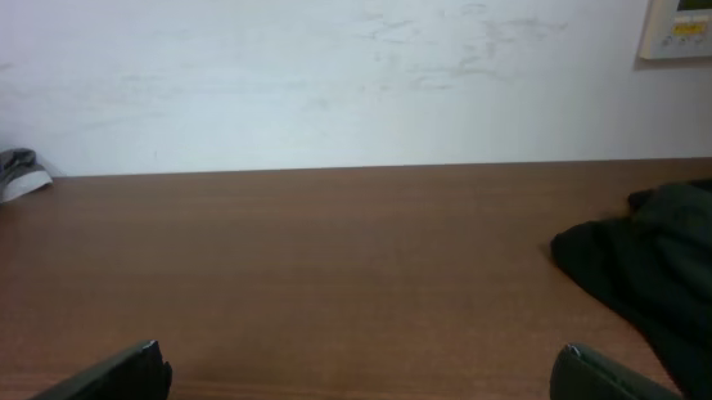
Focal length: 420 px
the cloth located at (x=672, y=263) left-right relation to gripper: Right.
viewer distance to the cloth located at (x=672, y=263): 0.359 m.
